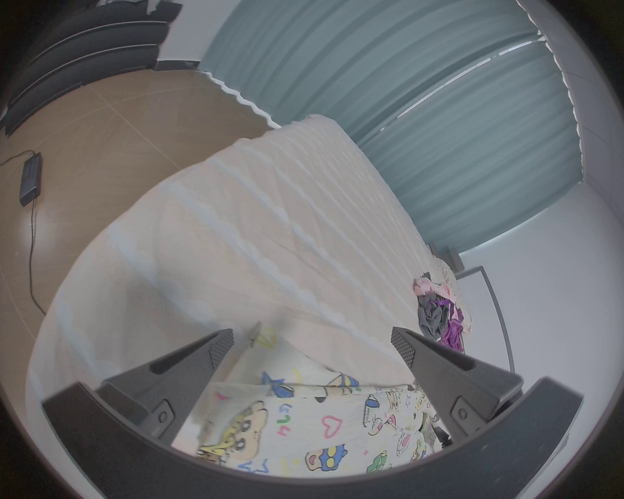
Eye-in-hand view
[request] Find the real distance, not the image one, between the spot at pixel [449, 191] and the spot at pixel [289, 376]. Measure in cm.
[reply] Straight line: 184.0 centimeters.
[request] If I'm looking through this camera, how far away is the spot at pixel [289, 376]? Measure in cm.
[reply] Estimated at 12.7 centimeters.
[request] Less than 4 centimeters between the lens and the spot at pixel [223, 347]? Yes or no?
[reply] No
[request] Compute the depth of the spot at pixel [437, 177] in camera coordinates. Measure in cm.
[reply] That's 120.6 centimeters.
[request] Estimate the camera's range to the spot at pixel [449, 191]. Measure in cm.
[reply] It's 125.2 centimeters away.
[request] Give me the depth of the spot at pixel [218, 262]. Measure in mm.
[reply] I'd estimate 139 millimeters.
